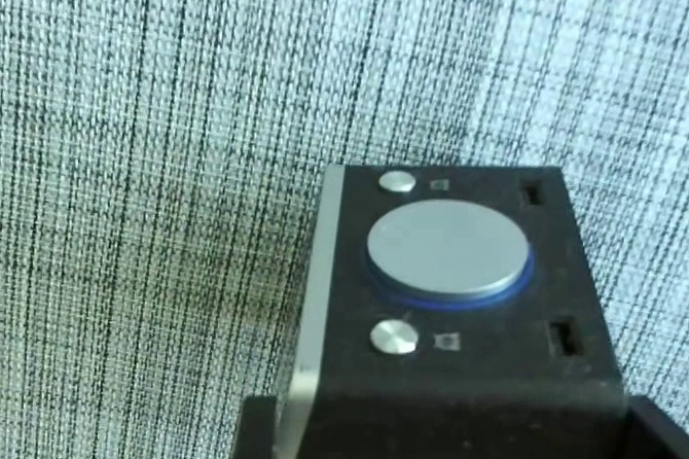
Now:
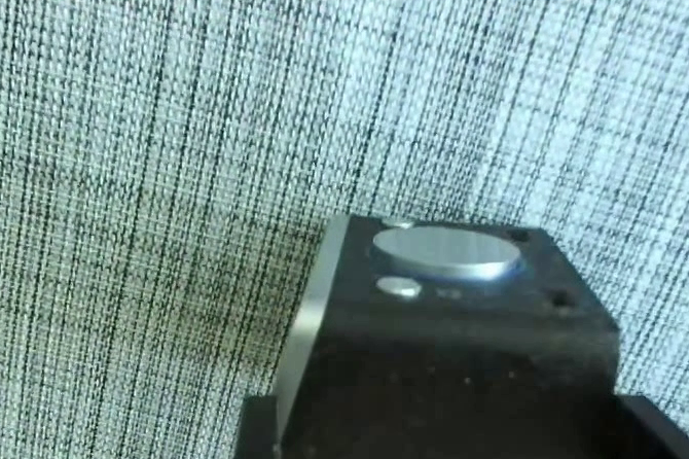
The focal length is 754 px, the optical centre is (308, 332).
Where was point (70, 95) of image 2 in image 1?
[56, 32]
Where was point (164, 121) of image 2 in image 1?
[153, 54]
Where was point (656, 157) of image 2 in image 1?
[666, 56]
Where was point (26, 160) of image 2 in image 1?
[15, 104]
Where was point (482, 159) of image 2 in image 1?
[484, 71]
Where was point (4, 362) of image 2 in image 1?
[5, 321]
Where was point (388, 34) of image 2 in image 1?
out of view
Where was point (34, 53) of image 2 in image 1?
out of view
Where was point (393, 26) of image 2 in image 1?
out of view
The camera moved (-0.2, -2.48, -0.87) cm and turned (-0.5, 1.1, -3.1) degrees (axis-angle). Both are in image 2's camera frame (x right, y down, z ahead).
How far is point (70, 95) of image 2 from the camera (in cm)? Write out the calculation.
Match in image 1: (56, 32)
Lens distortion: small
Without the rotation = (56, 32) rotated by (0.5, -1.1, 3.1) degrees = (56, 9)
Parallax in y = 9 - 95 = -86 px
Pixels from centre = 9 - 332 = -323 px
Depth = (focal length × move down - pixels from centre × move ahead) / parallax = (754 × (-2.48) - (-323) × (-0.87)) / (-86) = (-1869.92 - 281.01) / (-86) = -2150.93 / (-86) = 25.0 cm
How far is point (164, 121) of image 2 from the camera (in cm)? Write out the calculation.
Match in image 1: (153, 54)
Lens distortion: small
Without the rotation = (153, 54) rotated by (0.5, -1.1, 3.1) degrees = (153, 37)
Parallax in y = 37 - 121 = -84 px
Pixels from centre = 37 - 332 = -295 px
Depth = (focal length × move down - pixels from centre × move ahead) / parallax = (754 × (-2.48) - (-295) × (-0.87)) / (-84) = (-1869.92 - 256.65) / (-84) = -2126.57 / (-84) = 25.3 cm
